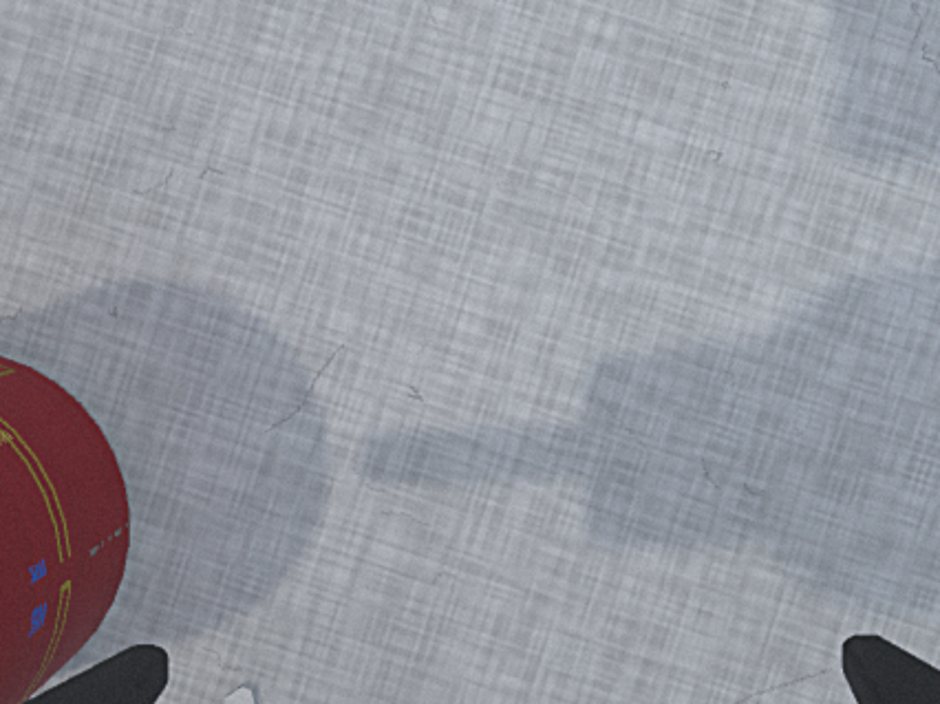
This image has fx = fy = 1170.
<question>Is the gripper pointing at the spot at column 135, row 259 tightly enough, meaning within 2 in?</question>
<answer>no</answer>
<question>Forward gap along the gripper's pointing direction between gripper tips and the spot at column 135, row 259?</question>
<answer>about 8.3 cm</answer>
